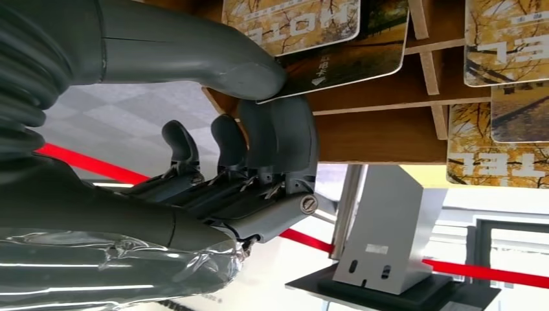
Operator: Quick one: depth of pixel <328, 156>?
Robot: That's 0.14 m.
